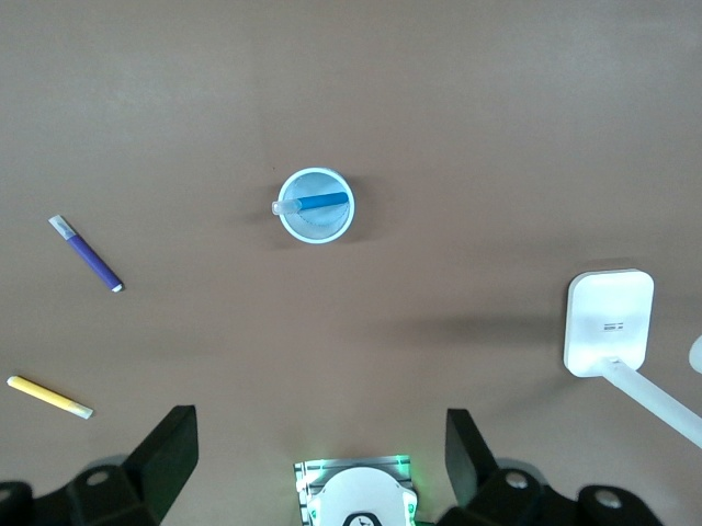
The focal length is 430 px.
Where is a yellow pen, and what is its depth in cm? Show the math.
Pixel: (18, 382)
Edge pixels: (9, 378), (90, 415)
Span in the image = √((90 - 9)² + (415 - 378)²) = 89 px
Real span ≈ 13.4 cm
Depth = focal length · real span / span in the image = 430 · 13.4 / 89 = 64.7 cm
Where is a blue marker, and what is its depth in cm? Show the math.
Pixel: (69, 235)
Edge pixels: (53, 217), (120, 290)
Span in the image = √((120 - 53)² + (290 - 217)²) = 99 px
Real span ≈ 13.5 cm
Depth = focal length · real span / span in the image = 430 · 13.5 / 99 = 58.6 cm
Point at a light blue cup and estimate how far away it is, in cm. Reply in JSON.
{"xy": [315, 225], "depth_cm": 57.9}
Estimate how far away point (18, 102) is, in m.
0.556
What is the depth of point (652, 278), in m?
0.629
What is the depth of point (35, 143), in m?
0.570
